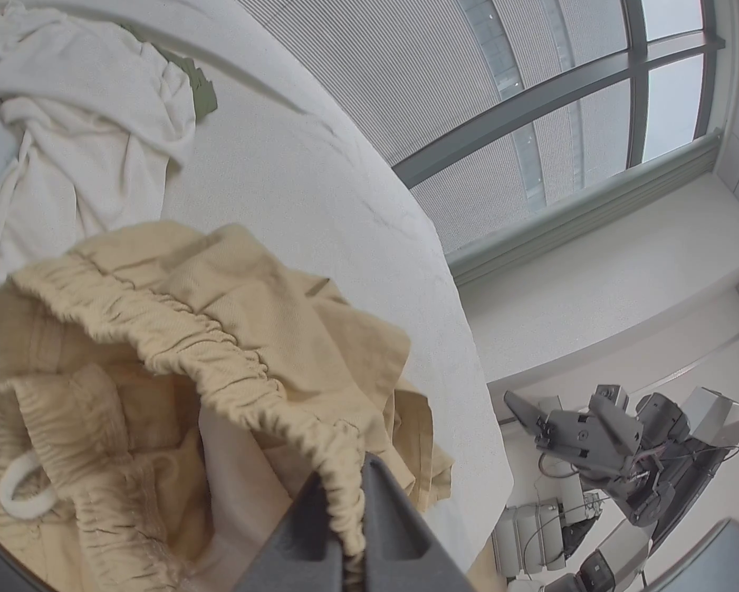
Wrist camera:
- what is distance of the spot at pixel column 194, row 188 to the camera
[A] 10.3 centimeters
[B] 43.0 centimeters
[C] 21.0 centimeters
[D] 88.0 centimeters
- C
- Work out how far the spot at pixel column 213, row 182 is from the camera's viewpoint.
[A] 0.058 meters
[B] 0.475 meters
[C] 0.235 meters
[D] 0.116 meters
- C
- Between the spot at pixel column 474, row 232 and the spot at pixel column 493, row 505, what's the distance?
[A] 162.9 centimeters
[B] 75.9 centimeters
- A
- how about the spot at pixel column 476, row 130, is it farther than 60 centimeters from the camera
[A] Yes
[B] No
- A
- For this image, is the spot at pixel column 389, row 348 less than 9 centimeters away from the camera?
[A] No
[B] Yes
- A
